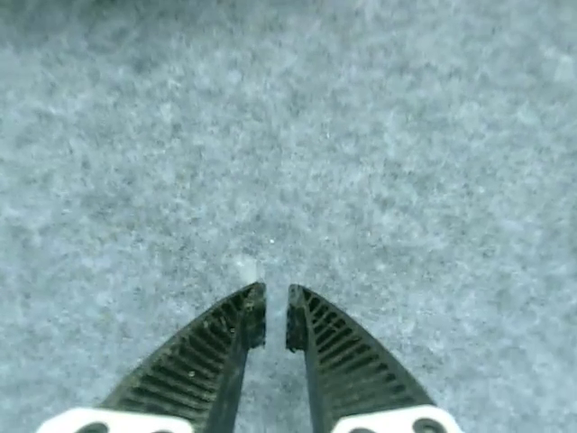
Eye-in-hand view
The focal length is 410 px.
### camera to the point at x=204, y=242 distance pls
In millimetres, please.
The depth is 141 mm.

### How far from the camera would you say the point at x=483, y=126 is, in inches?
The camera is 5.7 in from the point at x=483, y=126.

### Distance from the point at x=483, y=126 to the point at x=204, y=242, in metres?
Somewhere around 0.106 m.

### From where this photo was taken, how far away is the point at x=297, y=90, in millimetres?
Roughly 149 mm from the viewpoint.

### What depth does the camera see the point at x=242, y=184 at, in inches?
It's roughly 5.7 in from the lens.

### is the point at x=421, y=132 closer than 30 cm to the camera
Yep.

